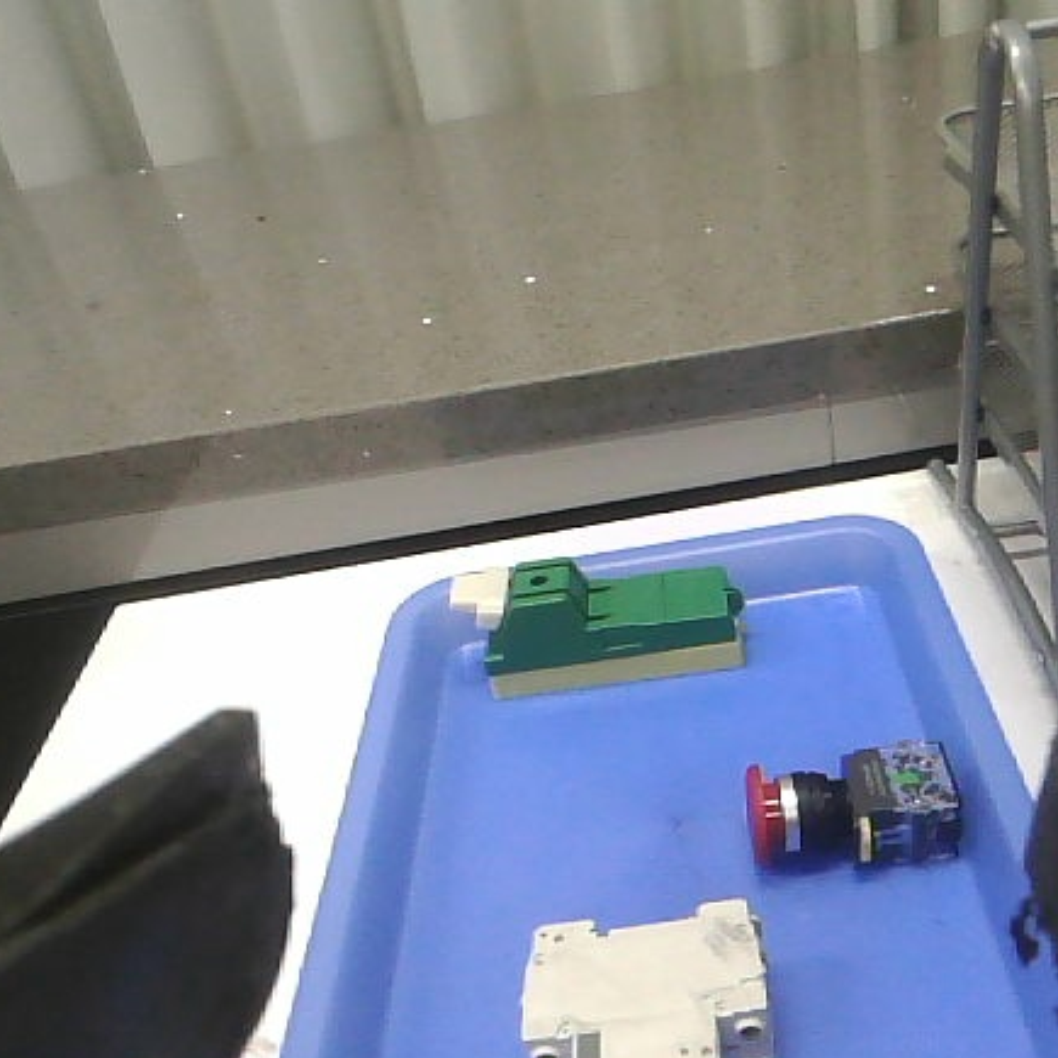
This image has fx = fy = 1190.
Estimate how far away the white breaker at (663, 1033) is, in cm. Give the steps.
Physical span ≈ 7.5 cm
Endpoints: (528, 1053), (771, 1019)
Span in pixels = √((771 - 528)² + (1053 - 1019)²) = 245 px
Distance = focal length · physical span / span in pixels = 1190 · 7.5 / 245 = 36.4 cm
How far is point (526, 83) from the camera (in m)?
1.19
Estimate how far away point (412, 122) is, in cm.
120.4
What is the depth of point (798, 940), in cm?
42.2
